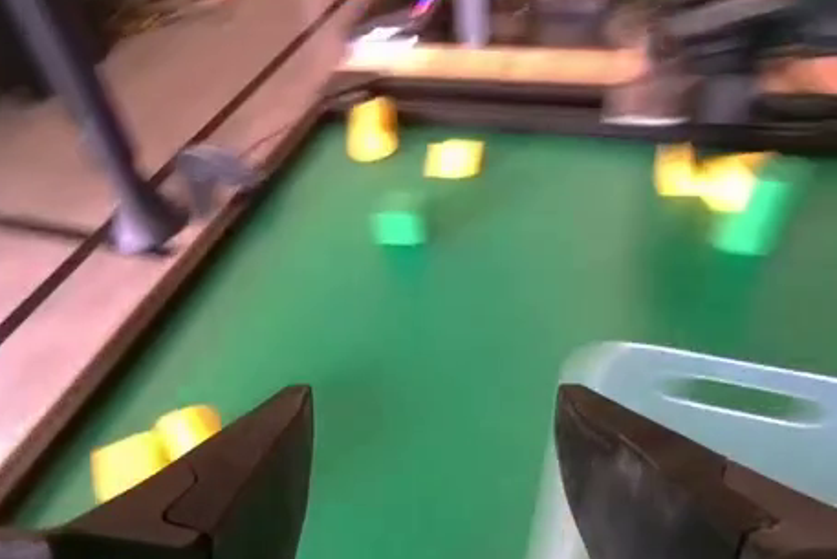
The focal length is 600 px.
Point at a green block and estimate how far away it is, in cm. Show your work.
Location: (396, 220)
Endpoints: (372, 219), (423, 219)
Size in pixels = 423 - 372 = 51 px
Physical size: about 3.9 cm
Distance from the camera = focal length * physical size / size in pixels = 600 * 3.9 / 51 = 45.9 cm
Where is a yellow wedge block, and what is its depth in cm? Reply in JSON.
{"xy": [372, 125], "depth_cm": 54.8}
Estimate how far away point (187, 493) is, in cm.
6.5
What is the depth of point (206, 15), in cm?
335.3
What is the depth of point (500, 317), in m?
0.40
